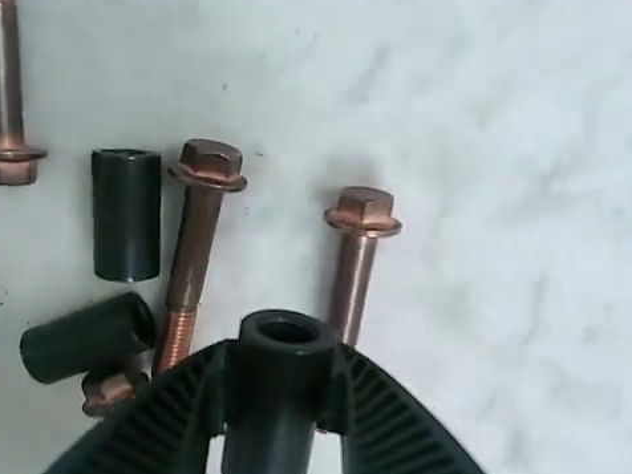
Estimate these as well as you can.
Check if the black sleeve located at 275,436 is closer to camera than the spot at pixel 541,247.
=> Yes
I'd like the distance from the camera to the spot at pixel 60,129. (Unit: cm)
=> Around 15.6 centimetres
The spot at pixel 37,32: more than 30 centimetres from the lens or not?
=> No
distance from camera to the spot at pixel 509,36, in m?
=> Around 0.147 metres
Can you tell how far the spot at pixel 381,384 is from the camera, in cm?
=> Around 11.2 centimetres
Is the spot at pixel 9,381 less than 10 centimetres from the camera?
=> No
